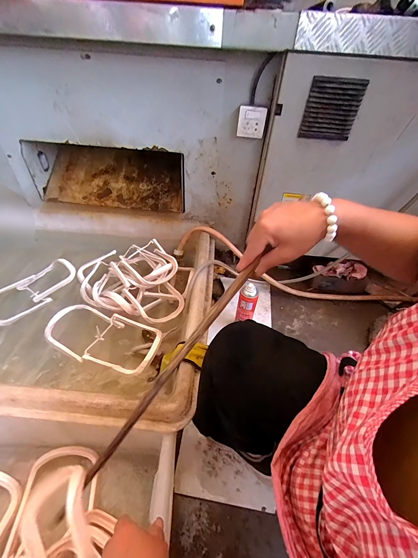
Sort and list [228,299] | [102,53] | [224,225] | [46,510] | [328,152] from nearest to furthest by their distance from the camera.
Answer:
[228,299], [46,510], [102,53], [328,152], [224,225]

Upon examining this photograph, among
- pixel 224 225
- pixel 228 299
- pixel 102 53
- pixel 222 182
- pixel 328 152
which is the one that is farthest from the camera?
pixel 224 225

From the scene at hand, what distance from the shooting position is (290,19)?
65.6 centimetres

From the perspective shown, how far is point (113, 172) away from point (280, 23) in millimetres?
812

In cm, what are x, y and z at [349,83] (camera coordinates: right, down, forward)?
(42.8, -59.3, 76.0)

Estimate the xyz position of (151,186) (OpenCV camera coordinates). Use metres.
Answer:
(-0.257, -0.414, 1.123)

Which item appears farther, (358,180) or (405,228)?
(358,180)

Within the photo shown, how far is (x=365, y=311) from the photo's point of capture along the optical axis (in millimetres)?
1132

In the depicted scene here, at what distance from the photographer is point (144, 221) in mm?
1067

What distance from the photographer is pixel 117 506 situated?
1.932ft

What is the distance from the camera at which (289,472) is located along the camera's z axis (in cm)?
36.7

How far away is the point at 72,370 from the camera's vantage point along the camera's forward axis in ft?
2.15

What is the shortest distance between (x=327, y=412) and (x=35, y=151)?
133.0 centimetres

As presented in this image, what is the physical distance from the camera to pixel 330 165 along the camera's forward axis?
0.91m

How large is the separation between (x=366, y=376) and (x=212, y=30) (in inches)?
33.65

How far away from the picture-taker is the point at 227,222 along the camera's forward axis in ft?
3.74

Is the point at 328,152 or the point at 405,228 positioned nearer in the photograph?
the point at 405,228

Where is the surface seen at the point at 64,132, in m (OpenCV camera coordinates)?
(-0.520, -0.526, 0.899)

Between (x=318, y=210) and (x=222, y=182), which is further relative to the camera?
(x=222, y=182)

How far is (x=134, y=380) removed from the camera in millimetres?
653

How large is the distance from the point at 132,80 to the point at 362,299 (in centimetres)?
125.8

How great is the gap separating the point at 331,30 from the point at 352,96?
7.30 inches

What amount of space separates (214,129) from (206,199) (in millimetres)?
269
